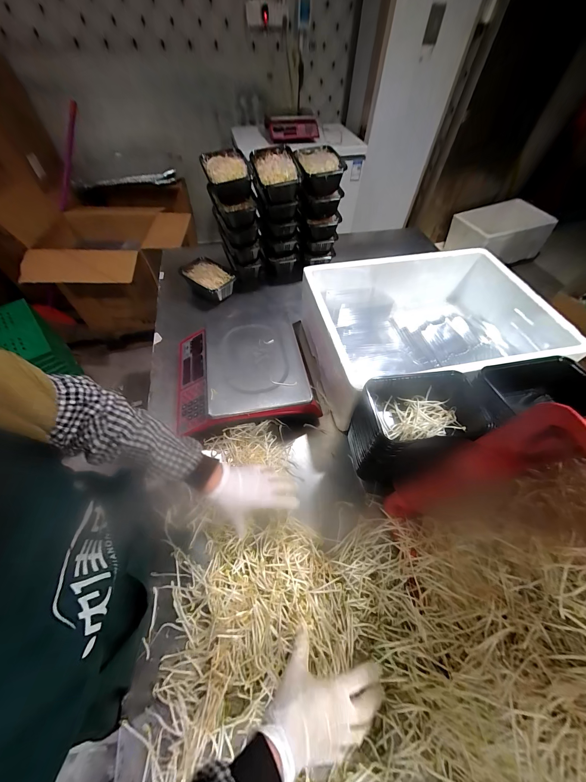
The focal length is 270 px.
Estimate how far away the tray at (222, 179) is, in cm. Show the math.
Opposite edges: (220, 150), (234, 204)
Physical size ≈ 15.8 cm
Size in pixels = √((234 − 220)² + (204 − 150)²) = 56 px
Depth = focal length × physical size ÷ size in pixels = 270 × 15.8 ÷ 56 = 76.2 cm
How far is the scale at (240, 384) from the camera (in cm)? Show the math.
Opposite edges: (176, 411), (322, 411)
Physical size ≈ 36.1 cm
Size in pixels = 322 − 176 = 146 px
Depth = focal length × physical size ÷ size in pixels = 270 × 36.1 ÷ 146 = 66.8 cm
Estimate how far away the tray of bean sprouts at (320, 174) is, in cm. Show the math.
Opposite edges: (298, 165), (347, 166)
Physical size ≈ 14.6 cm
Size in pixels = √((347 − 298)² + (166 − 165)²) = 49 px
Depth = focal length × physical size ÷ size in pixels = 270 × 14.6 ÷ 49 = 80.4 cm
